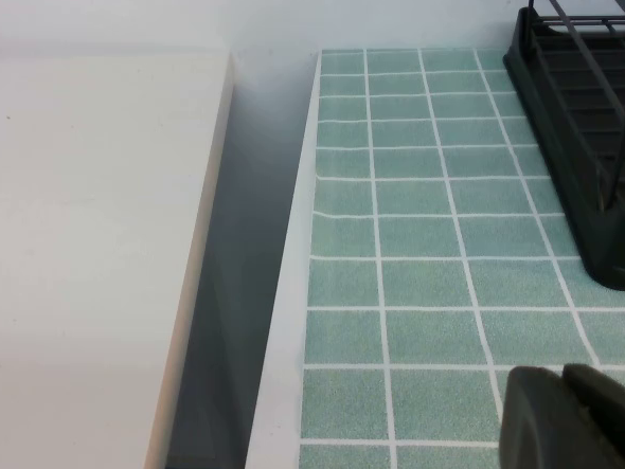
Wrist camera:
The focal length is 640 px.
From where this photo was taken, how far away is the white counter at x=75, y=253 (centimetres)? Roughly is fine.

around 40 centimetres

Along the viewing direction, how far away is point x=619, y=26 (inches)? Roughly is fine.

around 22 inches

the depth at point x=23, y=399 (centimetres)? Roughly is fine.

around 31 centimetres

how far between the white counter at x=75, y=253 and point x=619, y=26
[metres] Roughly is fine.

around 0.48 metres

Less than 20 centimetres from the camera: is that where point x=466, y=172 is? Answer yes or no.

no

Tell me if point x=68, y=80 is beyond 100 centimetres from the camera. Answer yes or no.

no

